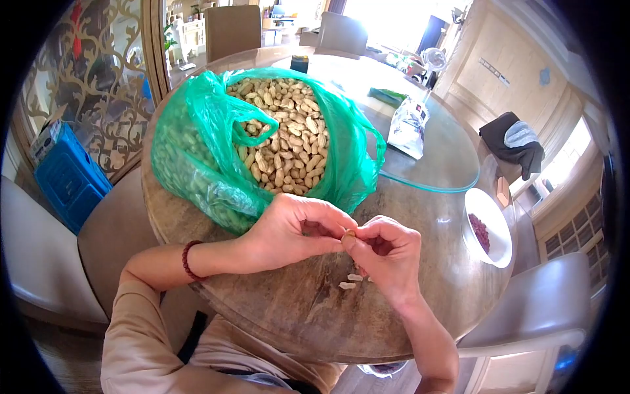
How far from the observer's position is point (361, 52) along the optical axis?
1.293m

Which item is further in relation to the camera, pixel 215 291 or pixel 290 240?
pixel 215 291

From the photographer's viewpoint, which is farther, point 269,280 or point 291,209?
point 269,280

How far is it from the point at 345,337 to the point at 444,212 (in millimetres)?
350

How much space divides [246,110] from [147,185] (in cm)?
27.2

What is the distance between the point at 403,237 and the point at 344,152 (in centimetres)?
15.8

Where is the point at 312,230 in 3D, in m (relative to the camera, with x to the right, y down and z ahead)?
(0.005, 0.034, 0.240)

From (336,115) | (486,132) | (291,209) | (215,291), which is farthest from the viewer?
(486,132)

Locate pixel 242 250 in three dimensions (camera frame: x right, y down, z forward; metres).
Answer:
(-0.066, 0.048, 0.188)

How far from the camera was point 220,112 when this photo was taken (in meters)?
0.213

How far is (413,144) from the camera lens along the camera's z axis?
1.267 feet

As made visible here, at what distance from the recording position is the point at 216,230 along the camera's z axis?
286mm

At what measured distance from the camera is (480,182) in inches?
20.43

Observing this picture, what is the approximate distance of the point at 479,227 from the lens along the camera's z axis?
360 millimetres

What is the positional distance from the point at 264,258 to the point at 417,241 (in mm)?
159

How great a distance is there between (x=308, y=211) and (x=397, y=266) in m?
0.109

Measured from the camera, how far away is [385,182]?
40.9cm

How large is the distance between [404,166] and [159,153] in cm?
50.1

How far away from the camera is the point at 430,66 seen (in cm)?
150.3

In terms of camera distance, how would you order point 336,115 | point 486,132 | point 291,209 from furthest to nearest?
point 486,132 → point 336,115 → point 291,209

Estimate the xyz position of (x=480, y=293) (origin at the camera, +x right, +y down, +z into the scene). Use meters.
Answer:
(0.377, 0.201, 0.286)

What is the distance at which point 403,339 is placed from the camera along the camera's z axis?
234 millimetres

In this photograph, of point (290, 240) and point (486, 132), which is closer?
point (290, 240)
